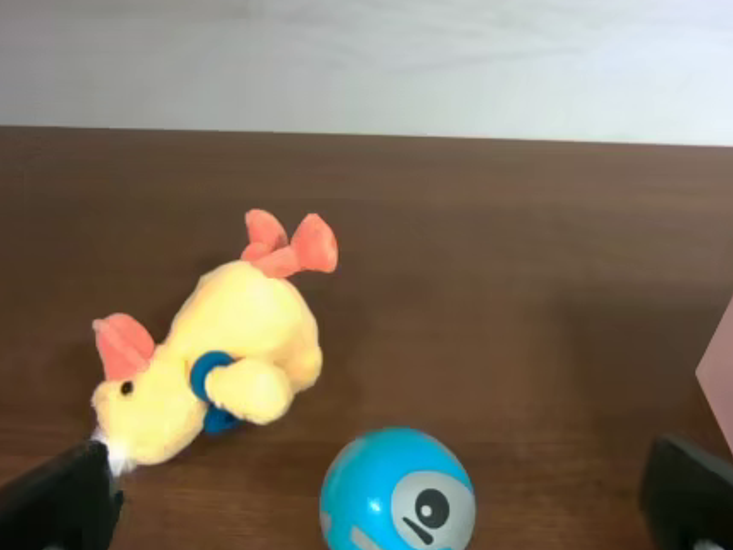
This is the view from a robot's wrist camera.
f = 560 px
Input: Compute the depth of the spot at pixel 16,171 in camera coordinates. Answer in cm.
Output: 52.6 cm
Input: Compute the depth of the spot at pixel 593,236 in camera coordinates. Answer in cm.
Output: 43.1 cm
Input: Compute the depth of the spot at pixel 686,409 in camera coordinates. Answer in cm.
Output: 28.9 cm
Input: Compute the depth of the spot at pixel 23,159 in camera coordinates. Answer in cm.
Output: 54.8 cm
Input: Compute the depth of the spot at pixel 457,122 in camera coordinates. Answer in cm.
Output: 58.7 cm
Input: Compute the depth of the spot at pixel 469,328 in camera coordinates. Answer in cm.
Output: 34.3 cm
